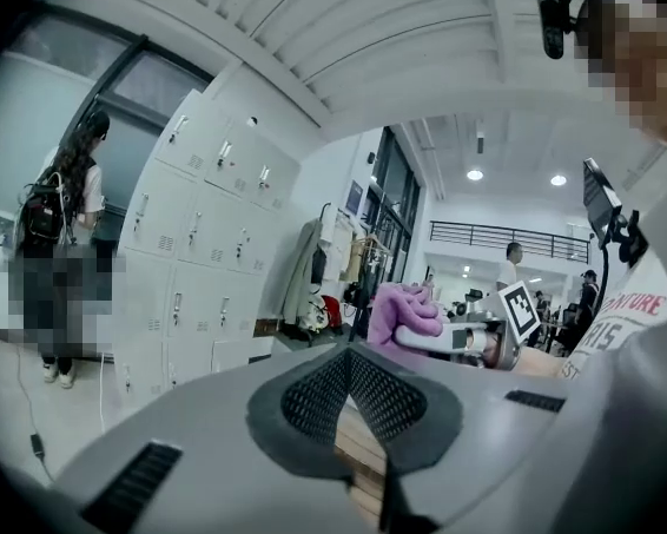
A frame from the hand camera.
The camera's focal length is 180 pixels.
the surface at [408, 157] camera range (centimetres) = 436
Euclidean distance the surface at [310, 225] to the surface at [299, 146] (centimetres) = 96
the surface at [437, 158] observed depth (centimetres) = 425
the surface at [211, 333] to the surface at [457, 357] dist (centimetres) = 133
